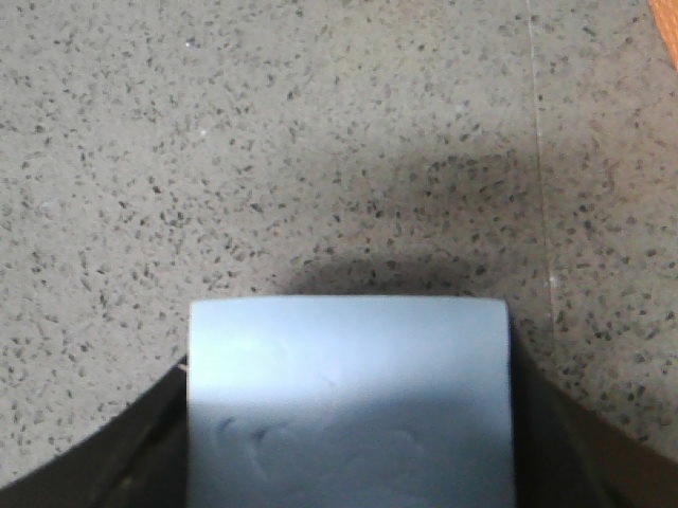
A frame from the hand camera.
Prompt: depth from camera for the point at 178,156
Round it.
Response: About 7 inches

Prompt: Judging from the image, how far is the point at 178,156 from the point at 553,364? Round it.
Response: About 5 inches

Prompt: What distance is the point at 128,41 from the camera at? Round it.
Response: About 7 inches

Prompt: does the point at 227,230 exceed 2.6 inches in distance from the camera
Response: Yes

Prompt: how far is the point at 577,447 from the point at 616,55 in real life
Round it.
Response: About 5 inches

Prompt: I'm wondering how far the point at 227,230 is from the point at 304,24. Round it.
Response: About 3 inches

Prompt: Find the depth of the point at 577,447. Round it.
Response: About 3 inches

